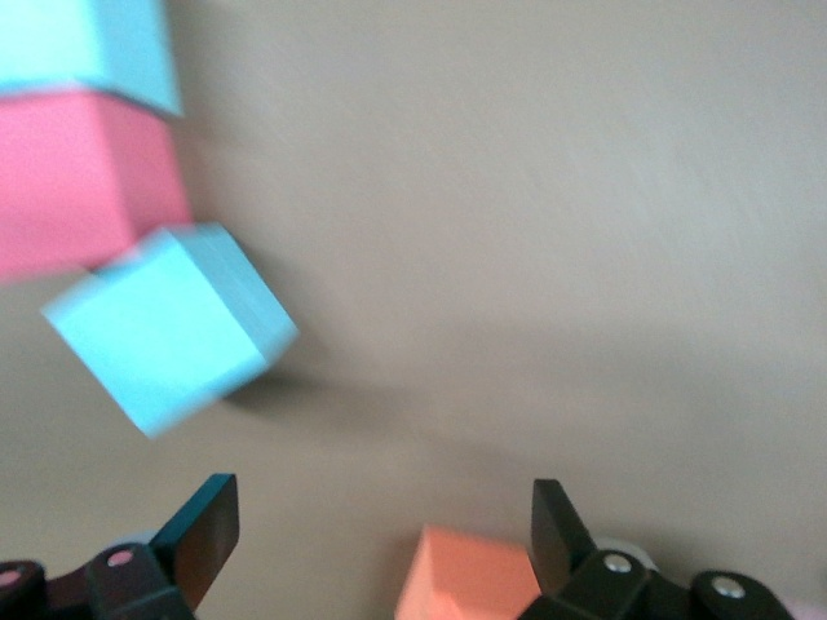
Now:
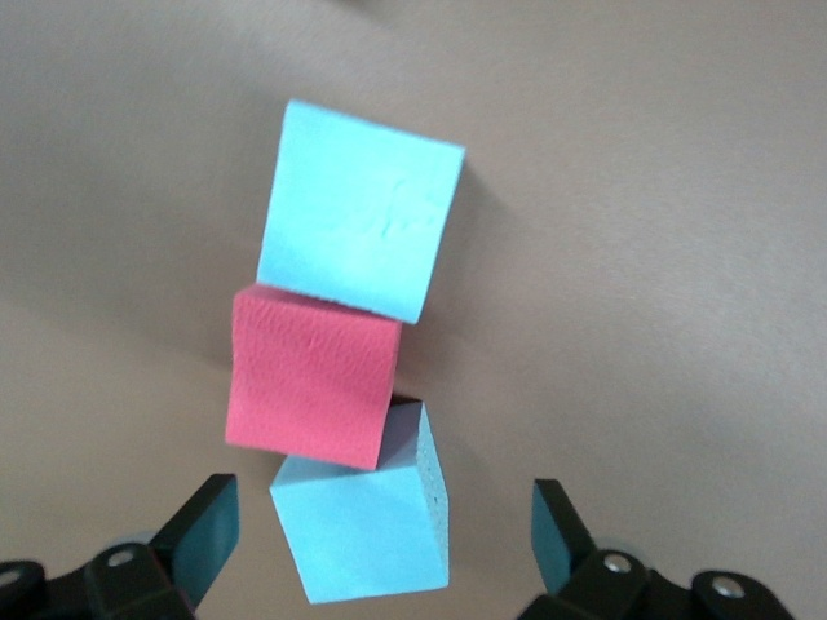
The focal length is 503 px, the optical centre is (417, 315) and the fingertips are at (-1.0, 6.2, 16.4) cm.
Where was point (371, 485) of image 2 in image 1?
[148, 280]
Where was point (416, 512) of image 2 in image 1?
[199, 288]
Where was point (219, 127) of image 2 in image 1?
out of view
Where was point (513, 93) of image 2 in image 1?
out of view
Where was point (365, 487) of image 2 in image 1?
[143, 285]
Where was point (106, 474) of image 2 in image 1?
out of view
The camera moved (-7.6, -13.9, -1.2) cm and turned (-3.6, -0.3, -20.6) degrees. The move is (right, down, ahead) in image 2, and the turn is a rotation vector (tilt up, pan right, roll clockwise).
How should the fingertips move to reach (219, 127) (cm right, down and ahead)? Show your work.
Same point in image 1: out of view, so can't triangulate
Depth ≈ 21.8 cm
Right of the camera = (x − centre x) × depth ÷ focal length = (219 − 417) × 21.8 ÷ 503 = -8.6 cm
Down from the camera = (y − centre y) × depth ÷ focal length = (127 − 315) × 21.8 ÷ 503 = -8.1 cm
Offset = (right, down, depth) − fingertips = (-8.6, -8.1, 21.8) − (-1.0, 6.2, 16.4) = (-7.6, -14.3, 5.4) cm
Between the fingers? no
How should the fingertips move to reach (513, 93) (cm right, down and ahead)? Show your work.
Same point in image 1: out of view, so can't triangulate
Depth ≈ 20.7 cm
Right of the camera = (x − centre x) × depth ÷ focal length = (513 − 417) × 20.7 ÷ 503 = 4.0 cm
Down from the camera = (y − centre y) × depth ÷ focal length = (93 − 315) × 20.7 ÷ 503 = -9.1 cm
Offset = (right, down, depth) − fingertips = (4.0, -9.1, 20.7) − (-1.0, 6.2, 16.4) = (5.0, -15.3, 4.3) cm
Between the fingers? no
